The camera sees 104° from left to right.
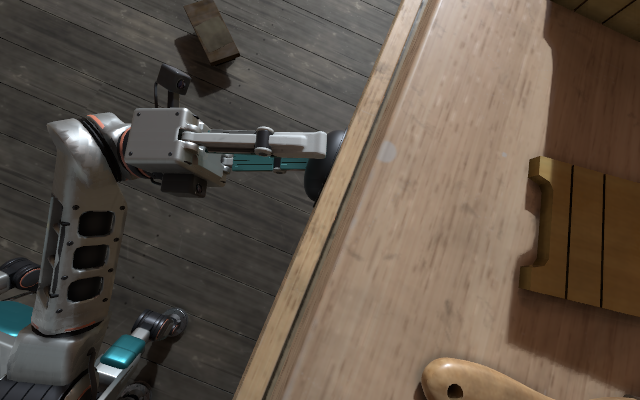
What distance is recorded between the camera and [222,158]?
12.52 inches

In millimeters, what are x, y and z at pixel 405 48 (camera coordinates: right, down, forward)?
(94, -166, 274)

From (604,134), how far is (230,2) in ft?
4.749

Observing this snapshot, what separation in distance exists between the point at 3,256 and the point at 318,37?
4.969ft

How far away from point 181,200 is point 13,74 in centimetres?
85.2

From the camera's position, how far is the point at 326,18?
3.934 feet

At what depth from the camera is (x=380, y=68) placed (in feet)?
0.776

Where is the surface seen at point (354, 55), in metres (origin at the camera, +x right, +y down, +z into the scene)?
(0.163, -0.682, 1.182)

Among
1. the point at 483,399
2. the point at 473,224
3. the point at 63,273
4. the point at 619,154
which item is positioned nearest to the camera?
the point at 483,399

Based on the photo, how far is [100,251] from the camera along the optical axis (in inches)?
12.70

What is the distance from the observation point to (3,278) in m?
0.616

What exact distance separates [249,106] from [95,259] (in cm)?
90.7

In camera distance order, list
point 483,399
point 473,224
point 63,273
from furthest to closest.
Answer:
point 63,273
point 473,224
point 483,399

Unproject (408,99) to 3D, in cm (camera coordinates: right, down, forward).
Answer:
(6.1, -7.0, 17.3)

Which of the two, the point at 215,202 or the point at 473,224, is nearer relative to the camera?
the point at 473,224

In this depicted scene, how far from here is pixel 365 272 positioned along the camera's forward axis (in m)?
0.151

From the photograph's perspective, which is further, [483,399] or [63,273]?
[63,273]

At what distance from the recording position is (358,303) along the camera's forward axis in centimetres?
14.8

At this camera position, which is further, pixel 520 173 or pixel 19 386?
pixel 19 386

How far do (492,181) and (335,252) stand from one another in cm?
11.7

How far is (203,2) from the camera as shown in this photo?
1.036 metres

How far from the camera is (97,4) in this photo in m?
1.093

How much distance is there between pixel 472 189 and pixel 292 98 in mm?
1070
